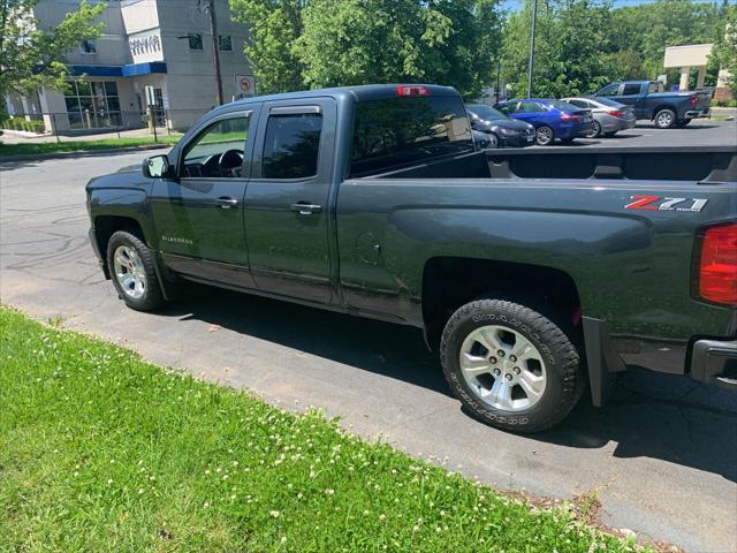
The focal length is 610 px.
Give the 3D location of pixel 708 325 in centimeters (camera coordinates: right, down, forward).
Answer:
(156, 22, 281)

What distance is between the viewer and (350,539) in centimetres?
269

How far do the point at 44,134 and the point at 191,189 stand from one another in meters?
39.9

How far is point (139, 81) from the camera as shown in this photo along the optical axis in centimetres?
4131

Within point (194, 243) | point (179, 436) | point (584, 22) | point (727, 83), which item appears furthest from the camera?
point (727, 83)

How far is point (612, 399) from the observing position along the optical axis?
157 inches

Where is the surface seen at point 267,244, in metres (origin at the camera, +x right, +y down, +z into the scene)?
(-0.73, -0.23, 4.46)

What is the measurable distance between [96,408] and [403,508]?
213cm

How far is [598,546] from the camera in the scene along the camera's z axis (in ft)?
8.59

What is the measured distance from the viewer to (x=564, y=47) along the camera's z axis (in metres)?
36.5

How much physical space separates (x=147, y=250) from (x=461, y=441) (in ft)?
11.4

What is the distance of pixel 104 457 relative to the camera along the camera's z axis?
131 inches

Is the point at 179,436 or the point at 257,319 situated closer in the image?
the point at 179,436

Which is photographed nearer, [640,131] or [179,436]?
[179,436]

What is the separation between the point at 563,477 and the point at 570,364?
58cm

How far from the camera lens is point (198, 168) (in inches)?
214

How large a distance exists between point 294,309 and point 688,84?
80.2m

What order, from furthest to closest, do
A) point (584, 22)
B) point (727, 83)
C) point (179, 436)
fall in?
point (727, 83) > point (584, 22) > point (179, 436)

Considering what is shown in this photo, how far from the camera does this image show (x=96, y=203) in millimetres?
5871

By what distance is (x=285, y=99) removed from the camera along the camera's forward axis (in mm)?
4414

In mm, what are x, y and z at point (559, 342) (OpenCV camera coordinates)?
(1009, 351, 3250)

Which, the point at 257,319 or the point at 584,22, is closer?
the point at 257,319

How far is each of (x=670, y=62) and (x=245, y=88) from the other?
6019 centimetres
